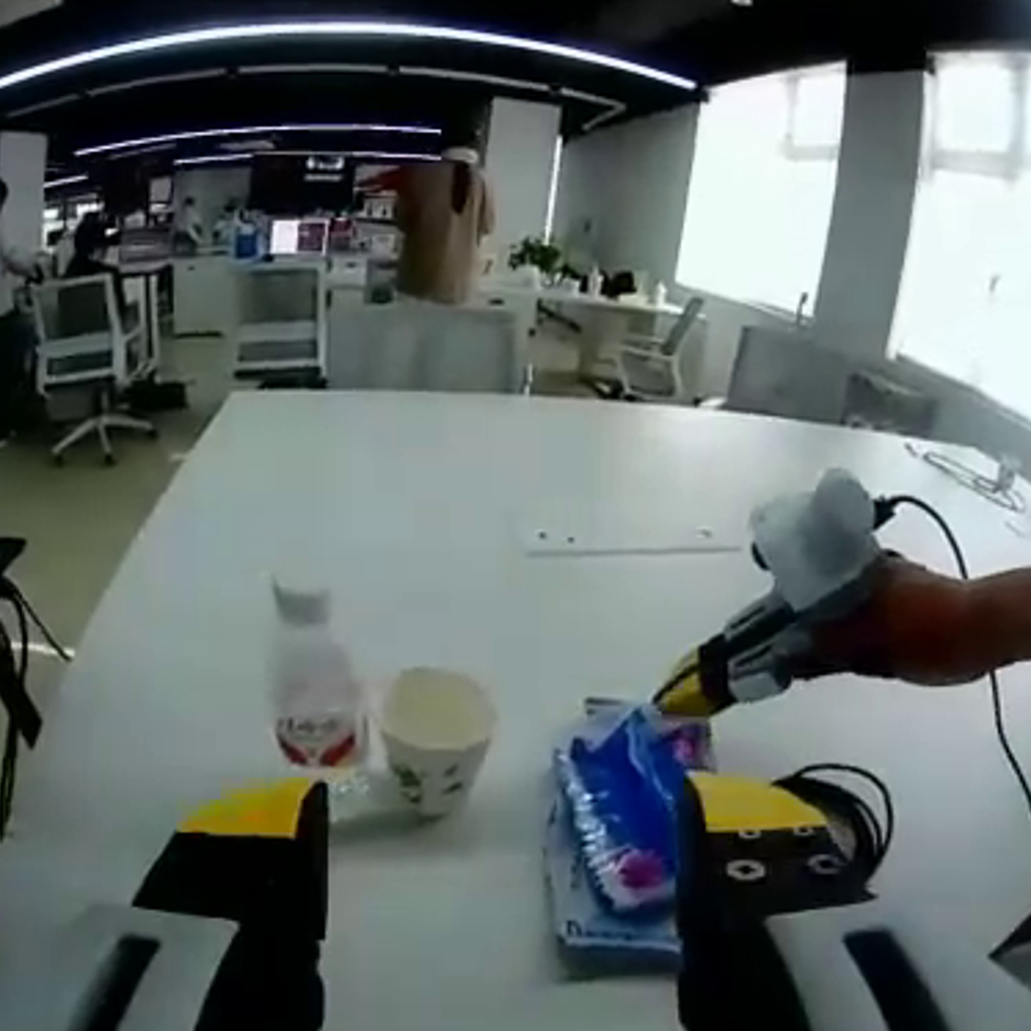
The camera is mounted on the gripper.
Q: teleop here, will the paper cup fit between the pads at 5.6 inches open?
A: Yes.
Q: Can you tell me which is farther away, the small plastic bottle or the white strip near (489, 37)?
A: The white strip.
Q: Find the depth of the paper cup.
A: ~13.0 inches.
